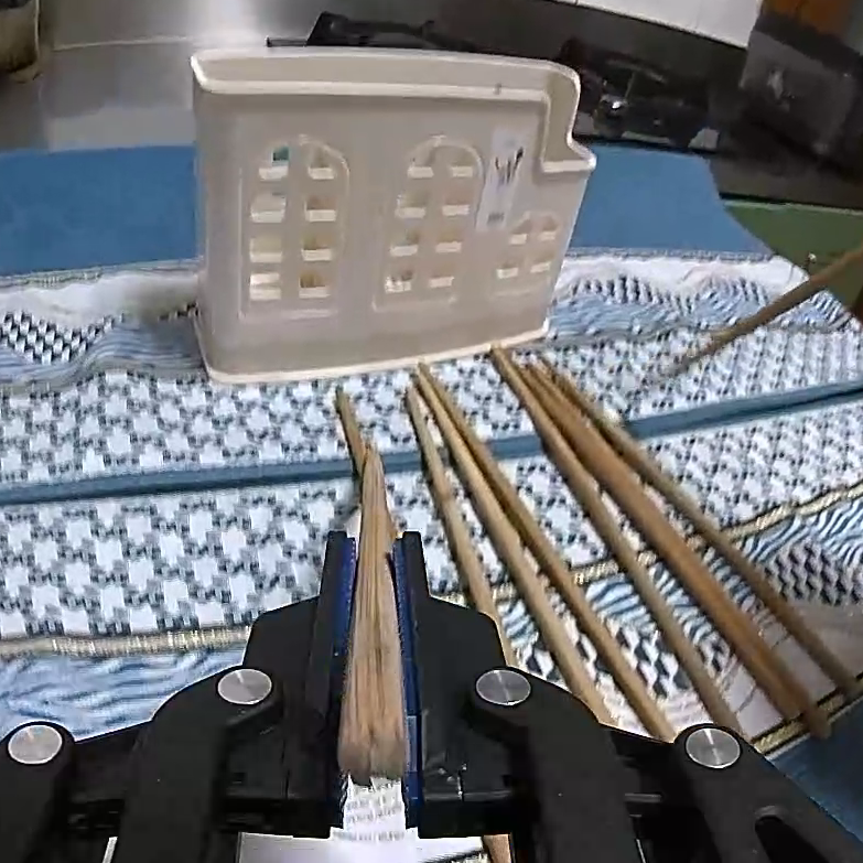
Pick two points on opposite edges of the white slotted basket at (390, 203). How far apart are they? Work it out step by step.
Real size: about 15.5 cm
Edges: (390, 51), (400, 363)
Size in the image = sqrt((400 - 390)^2 + (363 - 51)^2) = 312 px
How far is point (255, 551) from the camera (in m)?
0.251
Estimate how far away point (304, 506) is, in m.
0.271
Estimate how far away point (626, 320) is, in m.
0.408
